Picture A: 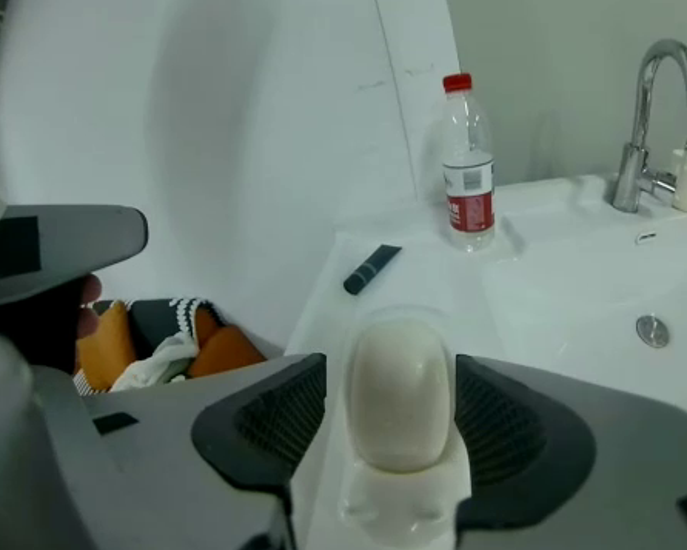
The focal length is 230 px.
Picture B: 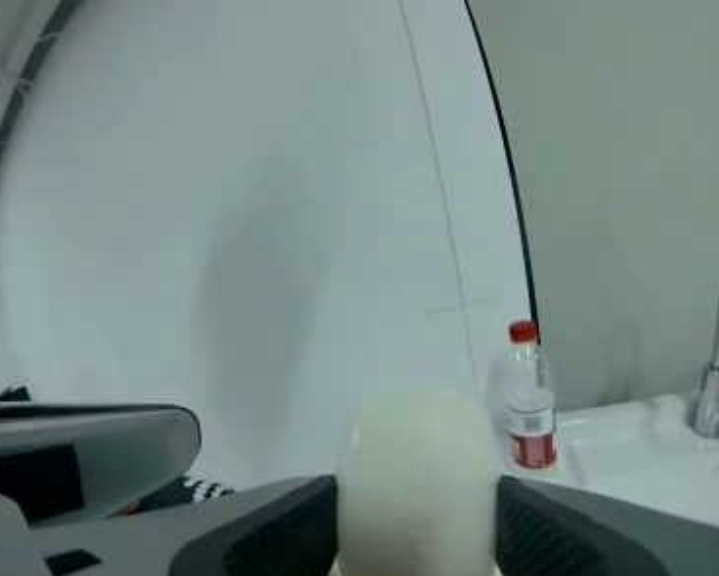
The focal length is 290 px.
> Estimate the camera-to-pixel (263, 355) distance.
0.606m
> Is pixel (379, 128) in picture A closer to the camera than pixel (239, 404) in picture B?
yes
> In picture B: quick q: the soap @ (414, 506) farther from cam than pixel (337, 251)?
no
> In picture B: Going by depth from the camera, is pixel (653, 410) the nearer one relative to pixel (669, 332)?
yes
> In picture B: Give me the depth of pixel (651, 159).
0.444m
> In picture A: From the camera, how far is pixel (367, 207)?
0.410m
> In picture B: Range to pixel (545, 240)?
0.547m
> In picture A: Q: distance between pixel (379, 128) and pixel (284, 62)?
0.194m
